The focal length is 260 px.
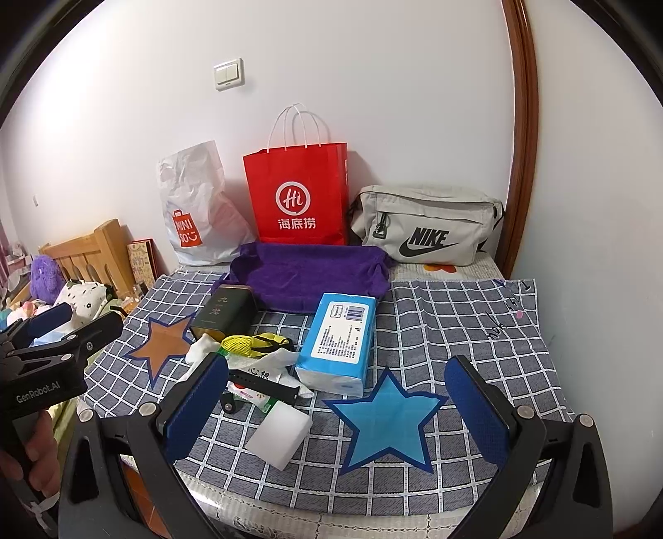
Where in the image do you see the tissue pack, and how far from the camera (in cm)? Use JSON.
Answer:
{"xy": [338, 341], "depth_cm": 34.8}

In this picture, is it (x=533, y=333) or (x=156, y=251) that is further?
(x=156, y=251)

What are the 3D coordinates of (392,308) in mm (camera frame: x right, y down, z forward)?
(106, 50, 480)

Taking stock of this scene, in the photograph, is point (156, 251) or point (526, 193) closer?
point (526, 193)

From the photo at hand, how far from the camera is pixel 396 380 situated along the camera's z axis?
352 mm

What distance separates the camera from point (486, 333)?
39.9cm

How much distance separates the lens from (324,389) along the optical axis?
1.116 feet

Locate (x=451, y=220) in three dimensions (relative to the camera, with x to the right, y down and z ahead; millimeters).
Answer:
(268, -145, 544)

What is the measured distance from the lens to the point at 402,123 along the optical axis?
547 millimetres

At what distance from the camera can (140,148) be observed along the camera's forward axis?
61.3cm

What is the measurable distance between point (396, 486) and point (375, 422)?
0.095 metres

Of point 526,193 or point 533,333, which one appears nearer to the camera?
point 533,333

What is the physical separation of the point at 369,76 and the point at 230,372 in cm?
69.6

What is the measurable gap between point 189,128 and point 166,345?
633 mm

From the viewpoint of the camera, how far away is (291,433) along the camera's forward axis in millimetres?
264

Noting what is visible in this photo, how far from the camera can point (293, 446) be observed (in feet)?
0.832

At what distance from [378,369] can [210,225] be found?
1.606 feet

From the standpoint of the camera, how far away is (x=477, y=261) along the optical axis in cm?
61.4
